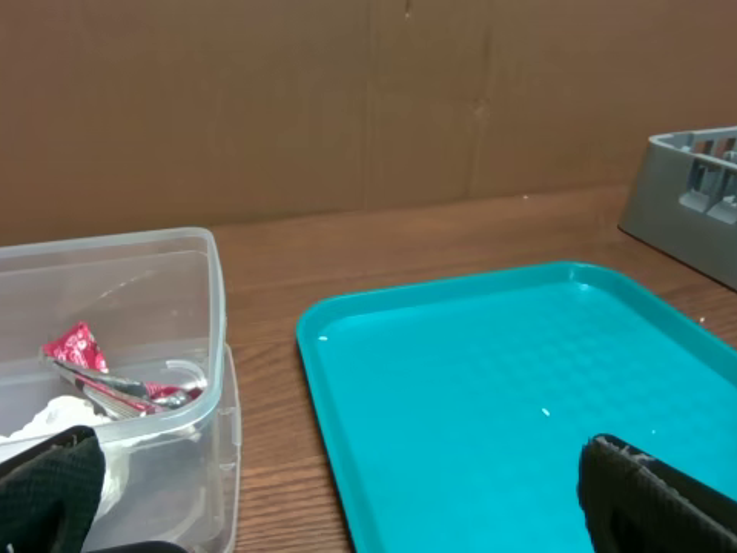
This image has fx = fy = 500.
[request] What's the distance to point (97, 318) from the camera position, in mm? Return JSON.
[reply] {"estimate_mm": 345}
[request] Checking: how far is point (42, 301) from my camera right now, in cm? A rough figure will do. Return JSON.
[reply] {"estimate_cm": 33}
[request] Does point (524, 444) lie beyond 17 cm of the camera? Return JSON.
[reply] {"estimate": true}
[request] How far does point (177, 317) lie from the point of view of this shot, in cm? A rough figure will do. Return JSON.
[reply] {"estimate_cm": 36}
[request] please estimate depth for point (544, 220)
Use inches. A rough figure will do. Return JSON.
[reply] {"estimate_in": 24}
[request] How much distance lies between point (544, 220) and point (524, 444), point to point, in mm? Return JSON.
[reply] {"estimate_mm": 370}
